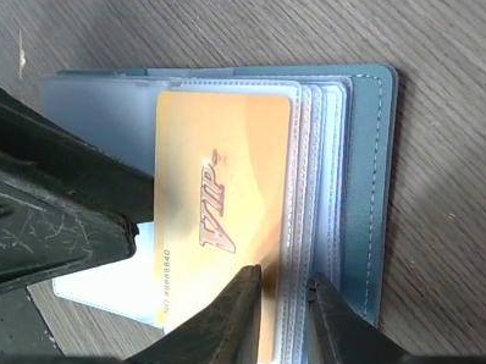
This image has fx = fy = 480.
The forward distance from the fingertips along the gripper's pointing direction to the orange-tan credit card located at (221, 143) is 1.3in.
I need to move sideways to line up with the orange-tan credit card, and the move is 0.7in left.
